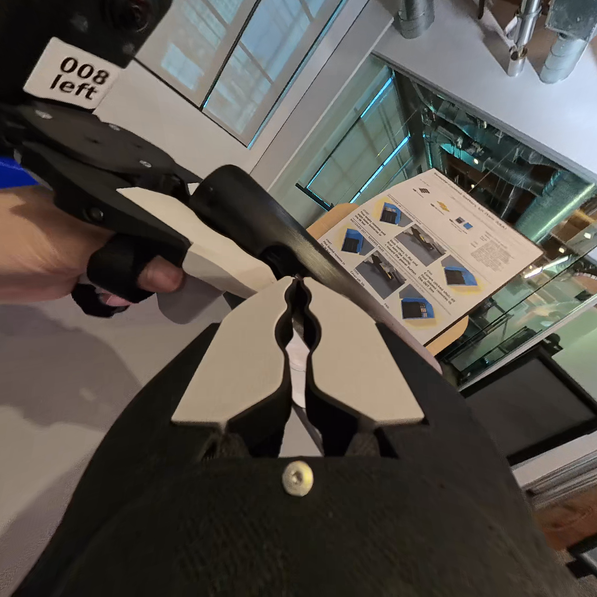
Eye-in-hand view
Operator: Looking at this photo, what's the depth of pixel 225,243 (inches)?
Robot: 5.3 in.
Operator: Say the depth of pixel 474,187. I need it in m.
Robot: I'd say 4.825 m.
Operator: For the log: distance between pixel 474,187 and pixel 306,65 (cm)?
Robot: 376.8 cm or so.
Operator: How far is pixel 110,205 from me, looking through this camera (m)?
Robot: Roughly 0.106 m.
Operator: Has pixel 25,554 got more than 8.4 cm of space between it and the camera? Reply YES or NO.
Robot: YES
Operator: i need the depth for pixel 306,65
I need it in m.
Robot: It's roughly 2.864 m from the lens.
